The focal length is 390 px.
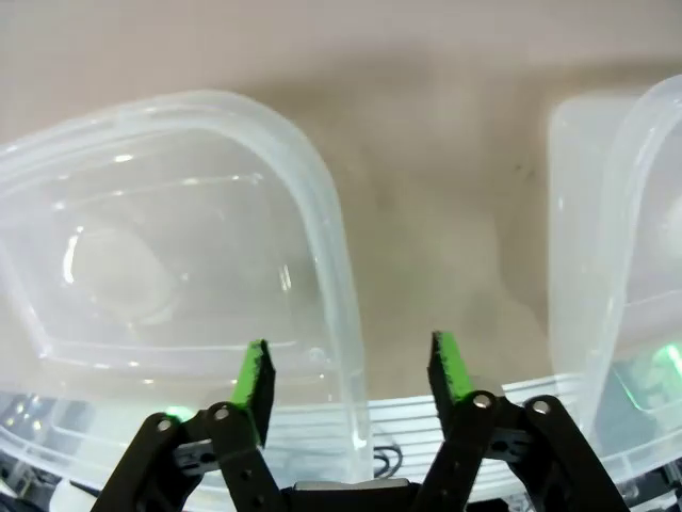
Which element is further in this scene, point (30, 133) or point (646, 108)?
point (30, 133)

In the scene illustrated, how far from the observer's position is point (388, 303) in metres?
0.215

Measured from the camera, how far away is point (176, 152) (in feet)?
0.584

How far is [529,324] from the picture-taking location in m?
0.217

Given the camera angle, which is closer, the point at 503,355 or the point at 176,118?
the point at 176,118

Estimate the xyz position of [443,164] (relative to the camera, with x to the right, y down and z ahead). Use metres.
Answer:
(0.048, -0.047, 0.176)

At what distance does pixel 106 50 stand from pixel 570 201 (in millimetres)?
257

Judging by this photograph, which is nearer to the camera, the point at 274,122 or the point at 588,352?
the point at 274,122

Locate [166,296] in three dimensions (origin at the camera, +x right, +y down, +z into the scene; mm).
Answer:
(-108, 20, 222)

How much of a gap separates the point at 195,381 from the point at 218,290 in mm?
85

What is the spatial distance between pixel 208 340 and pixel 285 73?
167 millimetres

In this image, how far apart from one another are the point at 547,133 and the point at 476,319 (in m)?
0.112

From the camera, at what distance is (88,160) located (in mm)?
181

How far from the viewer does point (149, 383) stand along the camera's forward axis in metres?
0.262

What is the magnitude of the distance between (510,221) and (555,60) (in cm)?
8.6

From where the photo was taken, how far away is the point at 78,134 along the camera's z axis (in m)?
0.175

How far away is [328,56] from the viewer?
15.5 centimetres

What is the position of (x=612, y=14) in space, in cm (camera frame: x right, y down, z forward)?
(13.5, -12.4, 12.8)

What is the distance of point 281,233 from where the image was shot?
0.197 m

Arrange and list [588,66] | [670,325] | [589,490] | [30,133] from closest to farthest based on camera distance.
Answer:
[589,490]
[588,66]
[30,133]
[670,325]

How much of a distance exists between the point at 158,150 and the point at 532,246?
0.204m

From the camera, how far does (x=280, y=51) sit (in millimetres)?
155

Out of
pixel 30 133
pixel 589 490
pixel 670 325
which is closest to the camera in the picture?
pixel 589 490
